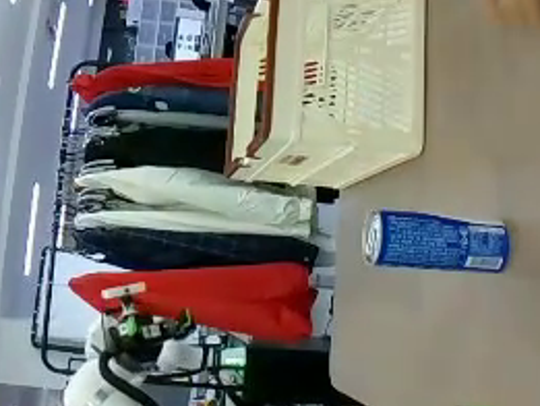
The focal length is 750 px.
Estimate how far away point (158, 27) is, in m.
6.349
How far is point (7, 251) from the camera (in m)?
6.219
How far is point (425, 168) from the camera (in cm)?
91.5
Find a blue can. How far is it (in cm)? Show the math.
Location: (416, 241)
Edges: (362, 236), (509, 246)
Apparent span = √((509 − 362)² + (246 − 236)²) = 147 px
Real span ≈ 14.1 cm
Distance = focal length × real span / apparent span = 750 × 14.1 / 147 = 71.9 cm
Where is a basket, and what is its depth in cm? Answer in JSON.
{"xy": [327, 54], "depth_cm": 90.9}
